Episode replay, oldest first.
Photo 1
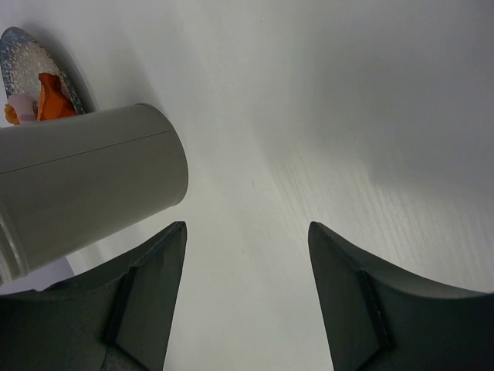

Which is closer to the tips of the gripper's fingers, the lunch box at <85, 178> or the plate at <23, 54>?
The lunch box.
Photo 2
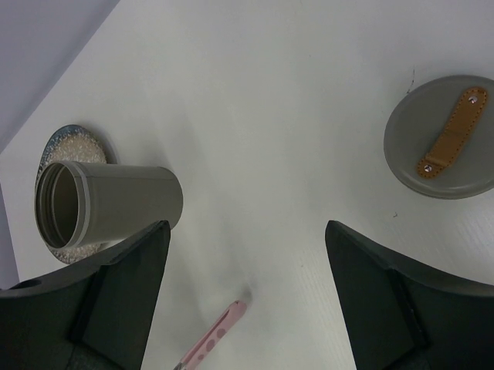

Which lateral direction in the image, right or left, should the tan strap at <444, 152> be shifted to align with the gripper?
Left.
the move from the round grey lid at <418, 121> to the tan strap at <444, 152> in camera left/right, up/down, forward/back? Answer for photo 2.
Right: 1.1 centimetres / down: 3.0 centimetres / back: 2.0 centimetres.
